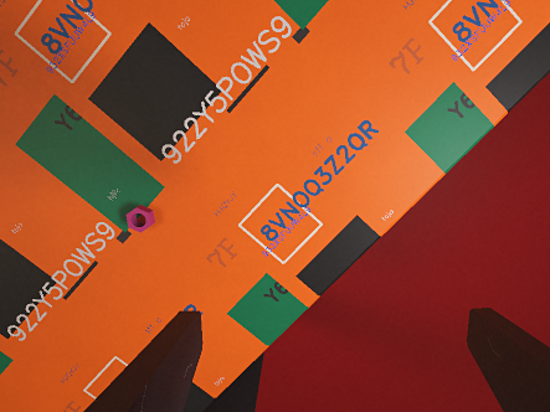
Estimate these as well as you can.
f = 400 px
- how far the nut from gripper fingers
[cm]
- 15.9 centimetres
- how far is the point at column 56, row 168 in front of gripper along the direction its pointing
[cm]
- 12.4 centimetres
- Please report the left/right offset of the point at column 56, row 168 from the gripper. [cm]
- Left by 14.6 centimetres
